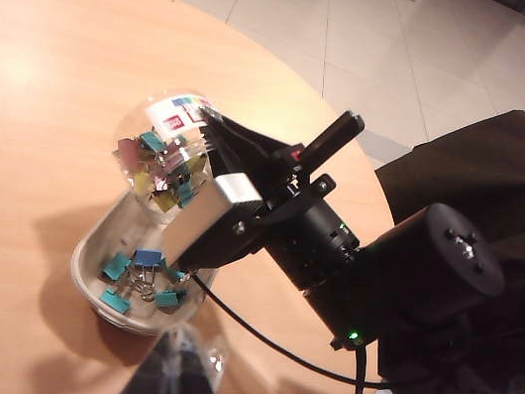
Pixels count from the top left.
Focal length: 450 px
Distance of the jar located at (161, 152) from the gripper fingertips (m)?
0.249 m

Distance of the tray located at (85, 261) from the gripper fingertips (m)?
0.309 m

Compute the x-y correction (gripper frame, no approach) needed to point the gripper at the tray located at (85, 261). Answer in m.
left by 0.104 m, down by 0.178 m

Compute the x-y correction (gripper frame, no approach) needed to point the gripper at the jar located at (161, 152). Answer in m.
left by 0.034 m, down by 0.075 m

